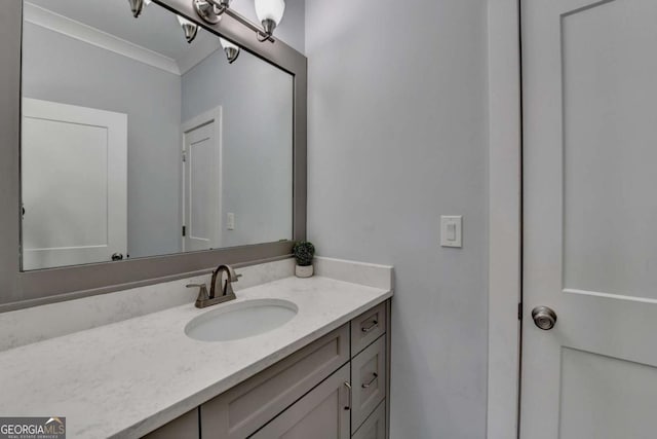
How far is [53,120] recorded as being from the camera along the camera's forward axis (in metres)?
0.79

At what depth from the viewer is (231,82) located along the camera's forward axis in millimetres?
1242

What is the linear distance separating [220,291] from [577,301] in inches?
47.2

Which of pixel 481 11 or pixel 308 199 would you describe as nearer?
pixel 481 11

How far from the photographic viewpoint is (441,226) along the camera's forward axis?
1044 millimetres

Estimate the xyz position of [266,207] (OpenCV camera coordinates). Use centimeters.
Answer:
(-32, -6, 139)

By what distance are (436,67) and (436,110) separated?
0.55 ft

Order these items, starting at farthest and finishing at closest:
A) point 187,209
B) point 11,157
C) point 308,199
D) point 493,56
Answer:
point 308,199 > point 187,209 > point 493,56 > point 11,157

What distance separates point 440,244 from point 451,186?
8.9 inches

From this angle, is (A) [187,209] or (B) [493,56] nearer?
(B) [493,56]

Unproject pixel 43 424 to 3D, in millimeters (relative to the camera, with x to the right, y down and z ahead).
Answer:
(-469, 337, 442)

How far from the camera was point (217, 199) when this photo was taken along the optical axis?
1.21 m

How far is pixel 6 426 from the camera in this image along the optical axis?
1.49ft

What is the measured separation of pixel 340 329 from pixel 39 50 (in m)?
1.22

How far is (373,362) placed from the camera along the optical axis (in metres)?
1.09

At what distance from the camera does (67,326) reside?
767 millimetres

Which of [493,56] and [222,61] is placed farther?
[222,61]

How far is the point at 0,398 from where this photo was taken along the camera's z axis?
0.50 m

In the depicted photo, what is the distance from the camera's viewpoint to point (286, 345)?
2.30 feet

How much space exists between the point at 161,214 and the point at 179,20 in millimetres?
740

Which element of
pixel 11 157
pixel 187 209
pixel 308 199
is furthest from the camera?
pixel 308 199

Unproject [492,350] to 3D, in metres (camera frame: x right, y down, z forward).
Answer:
(0.56, 0.45, 0.92)

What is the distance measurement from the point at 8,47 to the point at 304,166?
1064 millimetres
